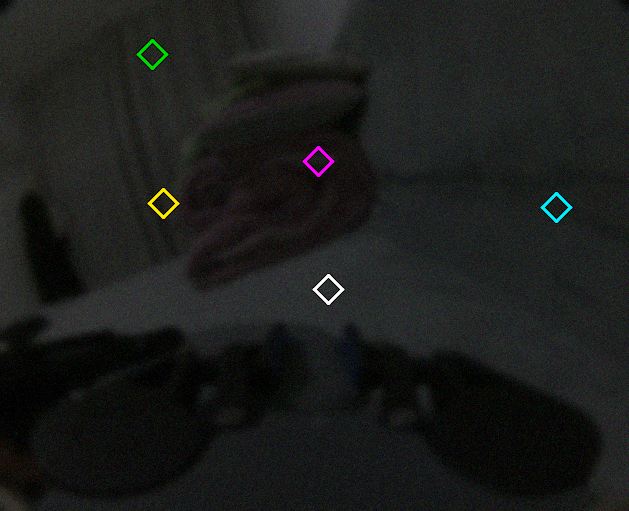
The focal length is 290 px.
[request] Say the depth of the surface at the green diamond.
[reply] 63.7 inches
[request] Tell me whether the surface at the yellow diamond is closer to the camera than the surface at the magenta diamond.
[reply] no
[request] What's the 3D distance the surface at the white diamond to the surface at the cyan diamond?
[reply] 12.6 inches
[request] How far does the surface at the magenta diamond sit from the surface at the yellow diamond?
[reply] 69.5 inches
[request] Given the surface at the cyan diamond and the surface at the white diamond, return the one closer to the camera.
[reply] the surface at the cyan diamond
